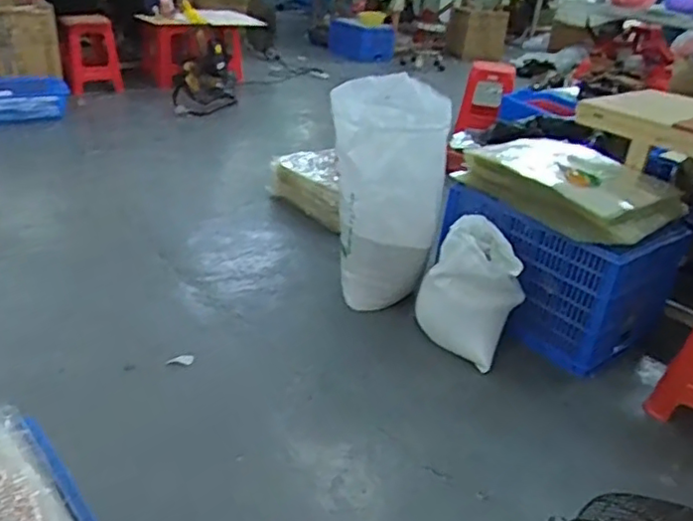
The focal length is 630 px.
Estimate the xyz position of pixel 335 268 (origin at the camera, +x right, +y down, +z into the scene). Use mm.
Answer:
(-39, 29, 2148)

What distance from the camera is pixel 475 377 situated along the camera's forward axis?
1790 mm

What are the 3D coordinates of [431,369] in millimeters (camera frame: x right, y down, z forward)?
(247, 317, 1836)

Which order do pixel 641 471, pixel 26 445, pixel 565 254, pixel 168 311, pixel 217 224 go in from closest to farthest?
pixel 26 445 → pixel 641 471 → pixel 565 254 → pixel 168 311 → pixel 217 224

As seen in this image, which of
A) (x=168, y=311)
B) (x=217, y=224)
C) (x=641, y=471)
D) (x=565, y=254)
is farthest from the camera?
(x=217, y=224)

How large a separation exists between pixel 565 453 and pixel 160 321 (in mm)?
1203

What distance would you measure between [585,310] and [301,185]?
122.0 centimetres

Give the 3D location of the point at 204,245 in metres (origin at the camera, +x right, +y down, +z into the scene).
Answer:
(-0.517, -0.056, 2.285)

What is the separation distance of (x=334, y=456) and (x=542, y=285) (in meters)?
0.78

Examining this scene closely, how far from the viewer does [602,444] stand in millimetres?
1562

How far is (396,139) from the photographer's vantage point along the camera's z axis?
5.736 ft

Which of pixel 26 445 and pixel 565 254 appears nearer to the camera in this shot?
pixel 26 445

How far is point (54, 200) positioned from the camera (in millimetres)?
2476

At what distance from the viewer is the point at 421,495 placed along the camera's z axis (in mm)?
1484

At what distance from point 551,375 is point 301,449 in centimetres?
71.5

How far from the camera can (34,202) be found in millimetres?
2452

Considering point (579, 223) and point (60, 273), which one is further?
point (60, 273)

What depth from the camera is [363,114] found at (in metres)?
1.73

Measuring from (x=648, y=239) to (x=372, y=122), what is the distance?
2.601 feet

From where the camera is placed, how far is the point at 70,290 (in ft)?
6.69

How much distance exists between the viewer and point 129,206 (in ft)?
7.99

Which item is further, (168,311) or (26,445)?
(168,311)

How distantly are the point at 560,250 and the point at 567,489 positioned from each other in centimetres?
62.5
